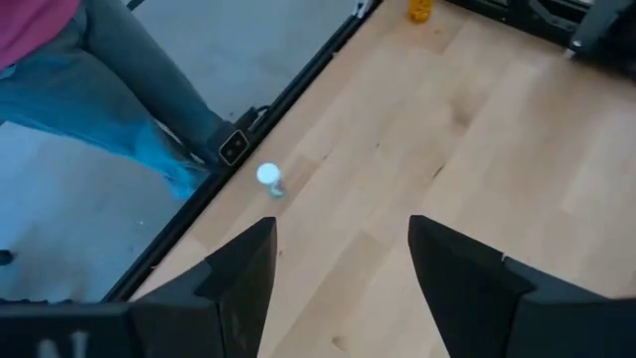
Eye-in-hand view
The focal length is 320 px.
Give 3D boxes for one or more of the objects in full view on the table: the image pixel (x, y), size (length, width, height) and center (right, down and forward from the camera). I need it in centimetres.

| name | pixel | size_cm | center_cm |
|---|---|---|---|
| small white-capped vial | [268, 174] | [2.5, 2.5, 6.3] | [-5.5, 0.7, 41.7] |

